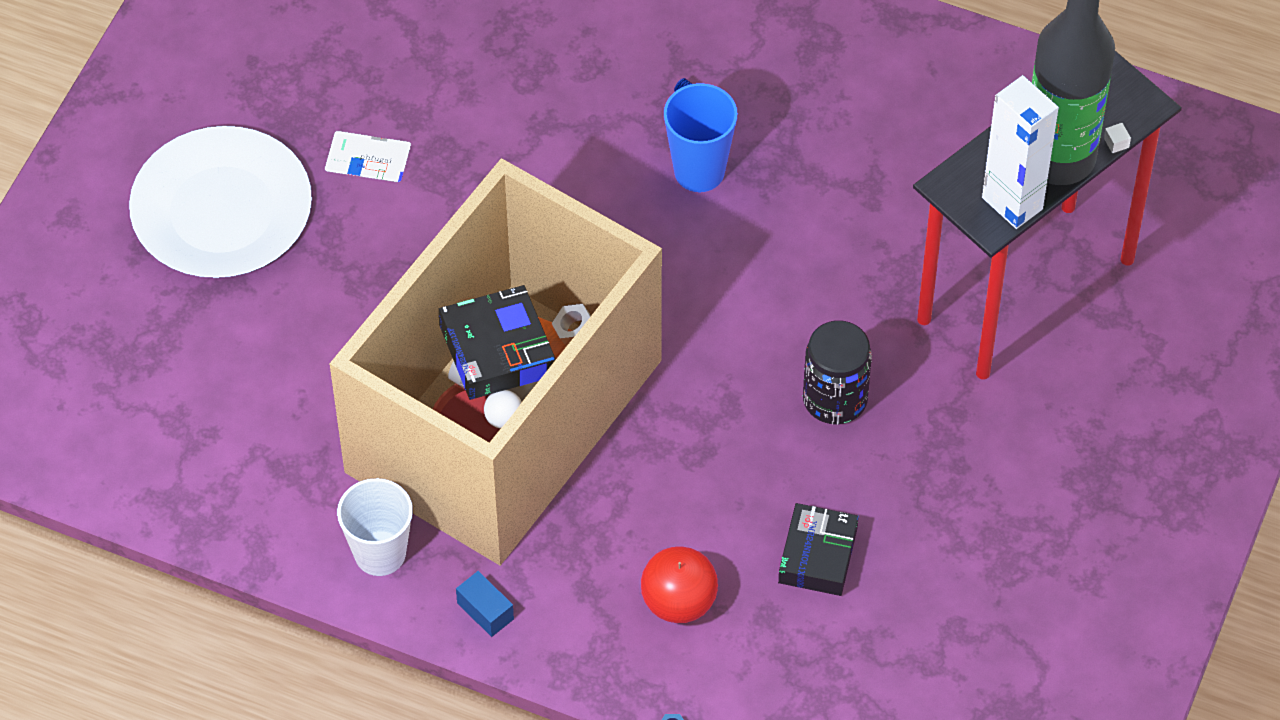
I want to know how far pixel [1138, 57] is from the nut @ [569, 318]. Answer: about 4.3 ft
Report the depth value at the block @ [484, 604]. Answer: about 12.9 ft
Give me the depth of the nut @ [569, 318]. Answer: about 13.3 ft
Is the separation between pixel [1009, 705] and the camera under 9 ft? Answer: no
How far off is pixel [488, 111] from whoever took this picture? Answer: about 14.1 ft
How far is the ball @ [501, 407] from where the picture was taken? Answer: about 12.9 ft
